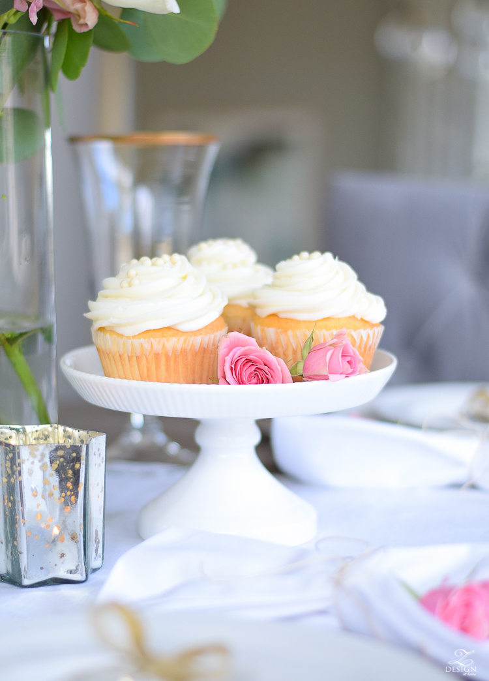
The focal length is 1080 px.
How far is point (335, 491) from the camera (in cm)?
66.9
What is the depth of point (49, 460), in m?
0.513
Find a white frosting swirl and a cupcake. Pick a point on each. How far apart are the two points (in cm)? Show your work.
White frosting swirl: at (156, 297), depth ≈ 58.8 cm
Cupcake: at (158, 323), depth ≈ 58.3 cm
Gap in the image plane ≈ 1.4 cm
Depth gap = 58.8 - 58.3 = 0.5 cm
Straight-line distance = √(gap in the image plane² + depth gap²) = √(1.4² + 0.5²) = 1.5 cm
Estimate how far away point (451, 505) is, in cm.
64.2
